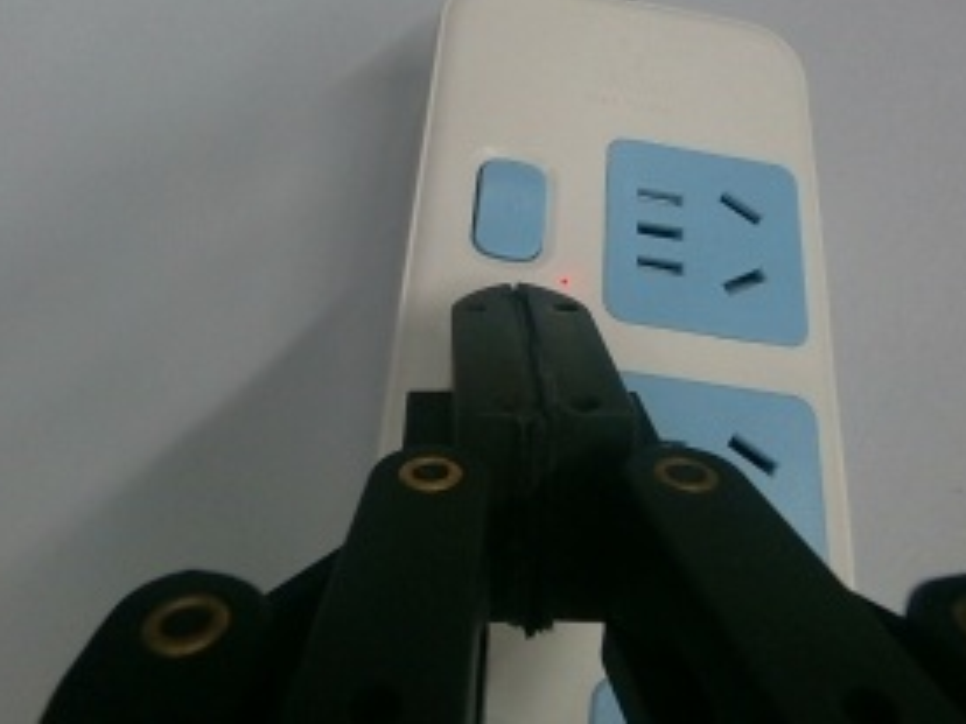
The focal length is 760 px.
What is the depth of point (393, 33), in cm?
16.8
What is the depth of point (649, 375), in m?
0.115
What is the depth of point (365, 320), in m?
0.143
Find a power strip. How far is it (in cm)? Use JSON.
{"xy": [617, 169], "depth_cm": 12.8}
